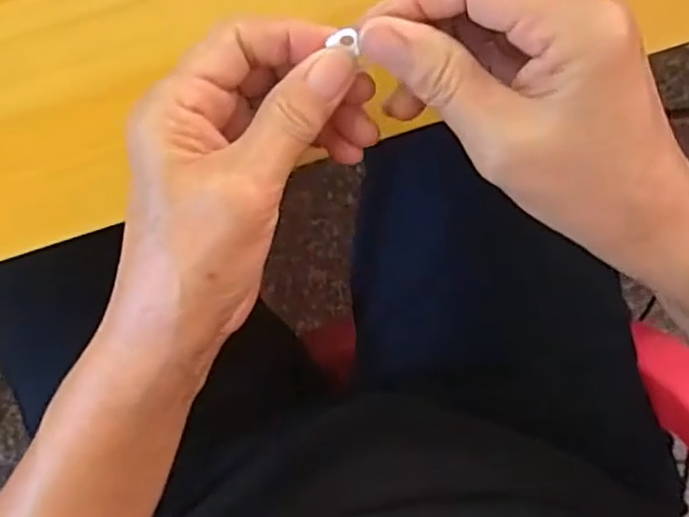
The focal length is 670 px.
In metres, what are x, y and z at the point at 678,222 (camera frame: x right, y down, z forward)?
(0.110, -0.014, 0.232)

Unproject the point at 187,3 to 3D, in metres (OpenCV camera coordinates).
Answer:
(-0.073, -0.119, 0.292)

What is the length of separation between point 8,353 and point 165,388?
23.9 cm

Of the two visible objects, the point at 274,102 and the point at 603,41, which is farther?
the point at 274,102

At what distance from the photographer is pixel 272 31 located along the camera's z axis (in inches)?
9.15

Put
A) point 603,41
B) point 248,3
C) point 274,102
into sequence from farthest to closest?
1. point 248,3
2. point 274,102
3. point 603,41

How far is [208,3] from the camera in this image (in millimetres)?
294

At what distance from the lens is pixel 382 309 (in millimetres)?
442

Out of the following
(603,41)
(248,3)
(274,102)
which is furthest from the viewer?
(248,3)

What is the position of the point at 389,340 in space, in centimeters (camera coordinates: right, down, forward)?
(2.7, 5.0, 43.7)

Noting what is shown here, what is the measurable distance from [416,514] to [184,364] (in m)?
0.15

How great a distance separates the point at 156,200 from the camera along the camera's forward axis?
228 mm

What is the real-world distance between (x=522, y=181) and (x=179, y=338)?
5.12 inches

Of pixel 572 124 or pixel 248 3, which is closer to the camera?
pixel 572 124

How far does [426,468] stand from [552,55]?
22.5 cm

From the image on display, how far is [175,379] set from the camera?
25.0 cm

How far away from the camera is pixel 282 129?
0.23 m

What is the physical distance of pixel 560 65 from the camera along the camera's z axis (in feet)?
0.70

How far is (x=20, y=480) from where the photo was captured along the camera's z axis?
25.7 cm

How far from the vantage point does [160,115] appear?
22.3 cm

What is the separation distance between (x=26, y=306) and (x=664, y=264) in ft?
1.20

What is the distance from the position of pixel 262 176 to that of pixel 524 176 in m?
0.09
